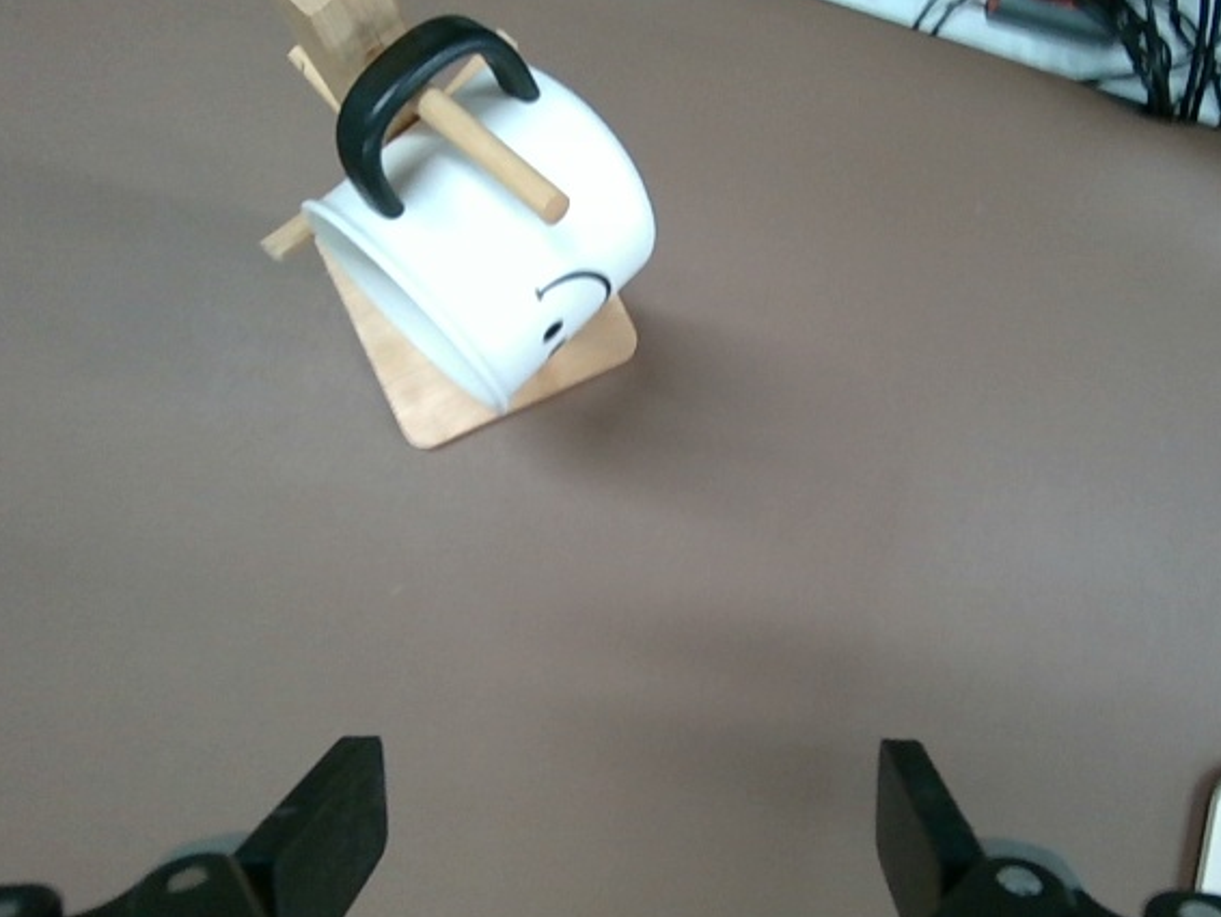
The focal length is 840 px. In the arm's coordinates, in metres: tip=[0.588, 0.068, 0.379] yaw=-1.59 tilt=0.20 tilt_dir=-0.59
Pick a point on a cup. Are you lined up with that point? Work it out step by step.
Cup: at (488, 288)
Going straight down, the gripper lands at: (605, 613)
Gap right in the image ≈ -0.039 m
Gap up in the image ≈ 0.127 m
Image right, in the arm's axes = (cos(yaw), sin(yaw)) = (cos(-1.59), sin(-1.59)) = (-0.019, -1.000)
Image up, in the arm's axes = (-sin(yaw), cos(yaw)) = (1.000, -0.019)
Move = gap right × image right + gap up × image up = -0.039 × (-0.019, -1.000) + 0.127 × (1.000, -0.019) = (0.128, 0.037) m
New position = tip + move = (0.588, 0.068) + (0.128, 0.037) = (0.716, 0.105) m
Length of the move = √(0.128² + 0.037²) = 0.133 m
Lined up (within 0.02 m)? 0.133 ≥ 0.02, so no
